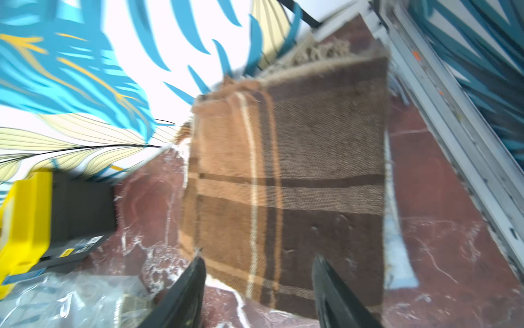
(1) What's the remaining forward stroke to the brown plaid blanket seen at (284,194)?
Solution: 0.102 meters.
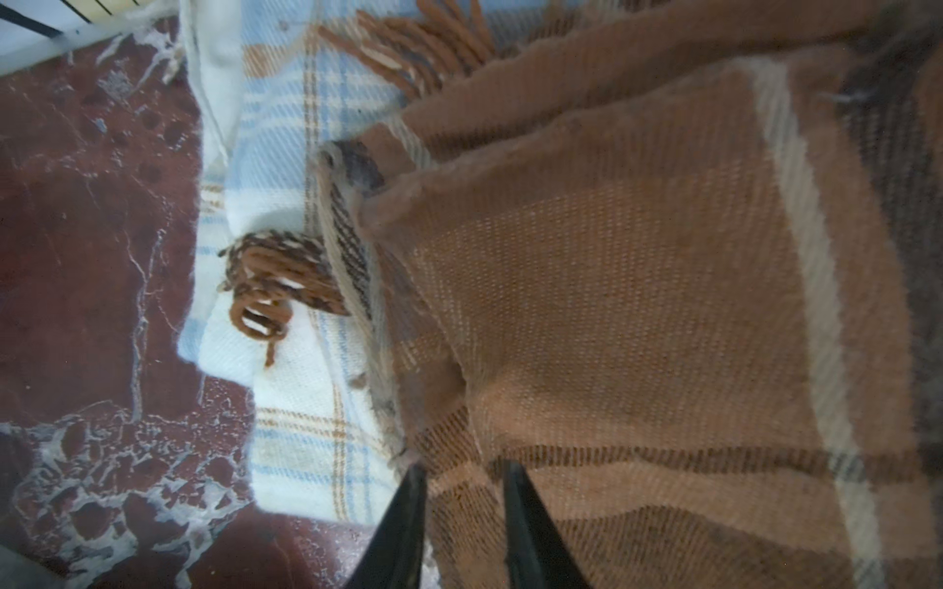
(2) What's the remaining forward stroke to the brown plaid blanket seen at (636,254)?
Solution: 0.032 meters.
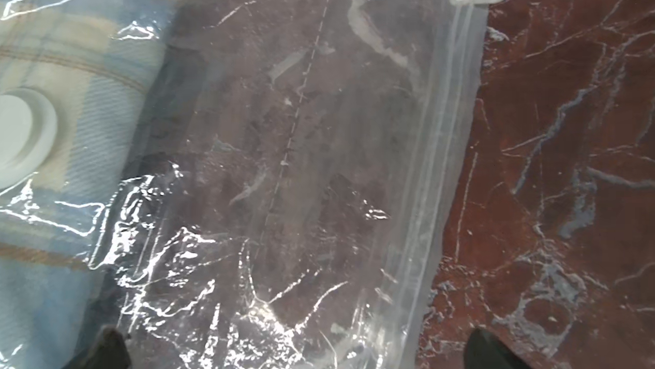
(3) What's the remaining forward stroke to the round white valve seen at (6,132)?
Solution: 0.103 meters.
